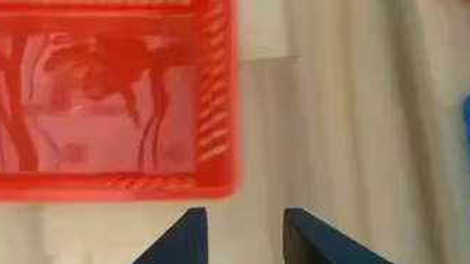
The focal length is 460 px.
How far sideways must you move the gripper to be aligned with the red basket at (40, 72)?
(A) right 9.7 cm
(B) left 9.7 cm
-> B
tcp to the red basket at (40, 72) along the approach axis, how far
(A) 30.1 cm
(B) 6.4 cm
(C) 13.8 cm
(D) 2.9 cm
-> C
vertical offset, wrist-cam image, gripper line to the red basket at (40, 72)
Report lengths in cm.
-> Up 0.8 cm
